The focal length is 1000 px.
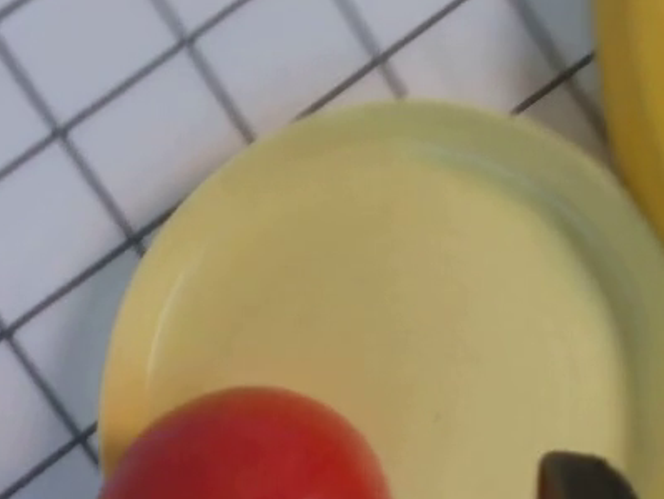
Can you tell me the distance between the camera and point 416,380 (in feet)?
1.111

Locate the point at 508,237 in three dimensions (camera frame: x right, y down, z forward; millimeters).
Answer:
(60, -4, 341)

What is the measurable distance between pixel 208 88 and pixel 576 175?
0.422ft

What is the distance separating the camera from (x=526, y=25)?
13.94 inches

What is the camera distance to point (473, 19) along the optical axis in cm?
35.5

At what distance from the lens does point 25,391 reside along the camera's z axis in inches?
13.33

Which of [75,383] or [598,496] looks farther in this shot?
[75,383]

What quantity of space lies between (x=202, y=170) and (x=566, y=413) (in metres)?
0.150

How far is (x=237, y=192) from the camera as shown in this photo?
337 millimetres

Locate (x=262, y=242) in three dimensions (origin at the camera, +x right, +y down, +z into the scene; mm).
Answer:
(-24, -3, 339)

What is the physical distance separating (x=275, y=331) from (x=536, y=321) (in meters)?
0.089

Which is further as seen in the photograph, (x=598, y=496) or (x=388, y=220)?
(x=388, y=220)

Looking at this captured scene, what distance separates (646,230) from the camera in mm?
324

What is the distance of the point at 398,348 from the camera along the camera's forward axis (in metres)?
0.340

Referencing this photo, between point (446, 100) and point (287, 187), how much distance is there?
63mm

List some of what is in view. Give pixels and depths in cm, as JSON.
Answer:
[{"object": "yellow plate", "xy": [471, 321], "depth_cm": 34.1}]

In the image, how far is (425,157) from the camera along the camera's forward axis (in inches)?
13.43
